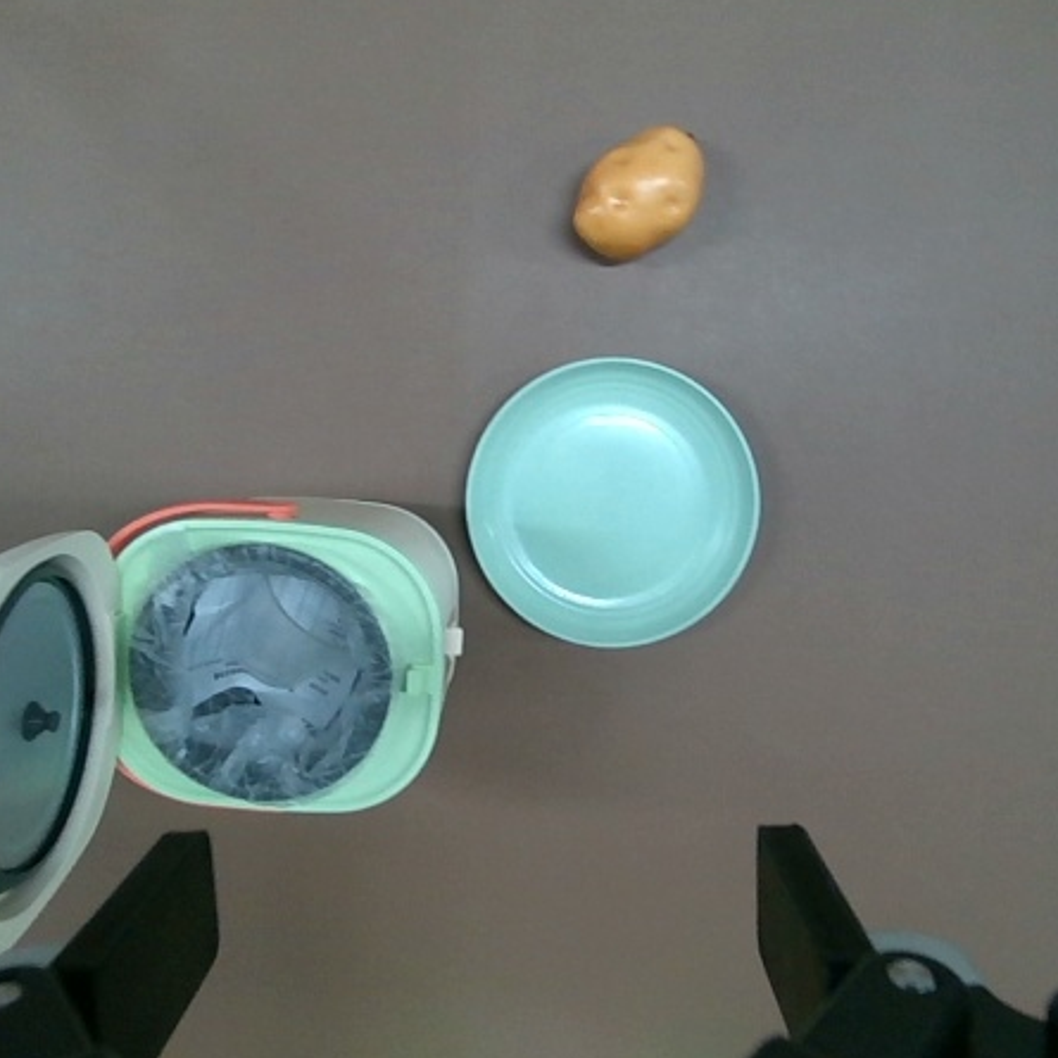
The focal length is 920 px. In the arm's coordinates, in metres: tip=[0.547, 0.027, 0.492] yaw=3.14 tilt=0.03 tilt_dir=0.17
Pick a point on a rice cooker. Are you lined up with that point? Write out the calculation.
Rice cooker: pixel (279, 674)
Spot straight below the gripper: (560, 486)
Offset right in the image ≈ -0.143 m
Offset up in the image ≈ -0.073 m
Image right, in the arm's axes = (cos(yaw), sin(yaw)) = (cos(3.14), sin(3.14)) = (-1.000, 0.002)
Image up, in the arm's axes = (-sin(yaw), cos(yaw)) = (-0.002, -1.000)
Move = offset right · image right + offset up · image up = -0.143 · (-1.000, 0.002) + (-0.073) · (-0.002, -1.000) = (0.143, 0.073) m
Target = tip + move = (0.547, 0.027) + (0.143, 0.073) = (0.690, 0.100) m
Distance to move = √(0.143² + 0.073²) = 0.161 m
Lined up (within 0.02 m)? 0.161 ≥ 0.02, so no
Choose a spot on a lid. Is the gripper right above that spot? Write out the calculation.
Lid: pixel (1, 742)
Spot straight below the gripper: (560, 486)
Offset right in the image ≈ -0.215 m
Offset up in the image ≈ -0.061 m
Image right, in the arm's axes = (cos(yaw), sin(yaw)) = (cos(3.14), sin(3.14)) = (-1.000, 0.002)
Image up, in the arm's axes = (-sin(yaw), cos(yaw)) = (-0.002, -1.000)
Move = offset right · image right + offset up · image up = -0.215 · (-1.000, 0.002) + (-0.061) · (-0.002, -1.000) = (0.215, 0.061) m
Target = tip + move = (0.547, 0.027) + (0.215, 0.061) = (0.762, 0.088) m
Distance to move = √(0.215² + 0.061²) = 0.223 m
Lined up (within 0.02 m)? 0.223 ≥ 0.02, so no
